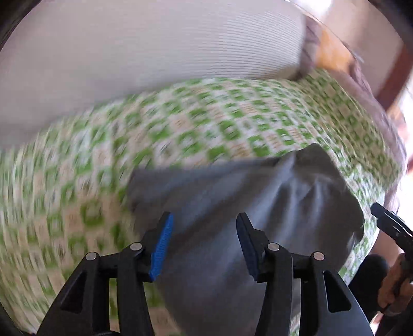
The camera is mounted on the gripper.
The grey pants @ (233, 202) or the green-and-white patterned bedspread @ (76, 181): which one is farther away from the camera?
The green-and-white patterned bedspread
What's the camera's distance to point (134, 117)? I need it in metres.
0.267 m
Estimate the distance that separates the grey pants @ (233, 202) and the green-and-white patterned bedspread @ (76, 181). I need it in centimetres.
24.0 cm
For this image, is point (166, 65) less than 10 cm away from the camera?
No
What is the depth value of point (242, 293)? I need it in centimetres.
10.2 cm
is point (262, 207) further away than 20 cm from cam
No
